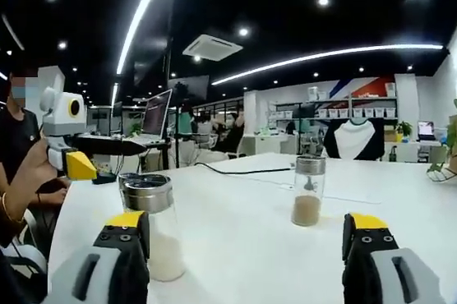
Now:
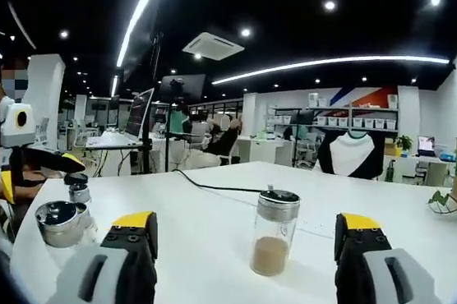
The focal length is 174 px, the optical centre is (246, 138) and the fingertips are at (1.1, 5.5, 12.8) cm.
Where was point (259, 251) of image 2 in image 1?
[298, 205]
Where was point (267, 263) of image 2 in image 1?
[306, 214]
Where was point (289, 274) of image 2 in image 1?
[324, 225]
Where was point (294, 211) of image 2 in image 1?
[323, 167]
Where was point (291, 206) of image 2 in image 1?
[321, 162]
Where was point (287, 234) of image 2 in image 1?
[318, 192]
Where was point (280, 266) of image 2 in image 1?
[316, 218]
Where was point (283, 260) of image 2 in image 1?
[317, 214]
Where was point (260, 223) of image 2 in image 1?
[297, 181]
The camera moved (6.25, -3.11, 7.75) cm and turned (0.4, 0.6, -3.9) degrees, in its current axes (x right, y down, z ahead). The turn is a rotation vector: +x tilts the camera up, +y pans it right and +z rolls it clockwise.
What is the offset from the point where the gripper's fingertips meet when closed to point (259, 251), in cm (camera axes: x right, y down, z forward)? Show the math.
Match in image 1: (298, 205)
Lens distortion: too large to triangulate
Depth by eye ≈ 19.8 cm
Right of the camera ≈ 1.8 cm
Down from the camera ≈ 15.4 cm
Offset = (right, down, depth) − fingertips = (1.8, 15.4, 19.8) − (1.1, 5.5, 12.8) = (0.7, 9.9, 7.0) cm
Is that point where the fingertips would close? no
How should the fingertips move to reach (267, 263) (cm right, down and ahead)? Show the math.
Match in image 1: (306, 214)
Lens distortion: too large to triangulate
Depth by eye ≈ 19.0 cm
Right of the camera ≈ 2.9 cm
Down from the camera ≈ 17.0 cm
Offset = (right, down, depth) − fingertips = (2.9, 17.0, 19.0) − (1.1, 5.5, 12.8) = (1.8, 11.5, 6.2) cm
Is that point where the fingertips would close? no
